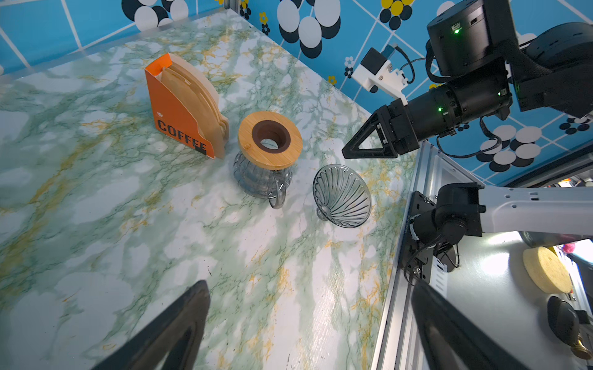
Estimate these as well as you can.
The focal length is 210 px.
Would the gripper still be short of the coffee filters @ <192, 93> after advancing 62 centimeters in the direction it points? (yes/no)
no

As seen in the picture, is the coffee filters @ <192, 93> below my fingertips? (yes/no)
No.

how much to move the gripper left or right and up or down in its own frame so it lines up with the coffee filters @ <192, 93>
You'd move 17.8 centimeters left and 4.4 centimeters up.

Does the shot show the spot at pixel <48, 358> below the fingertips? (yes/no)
Yes.

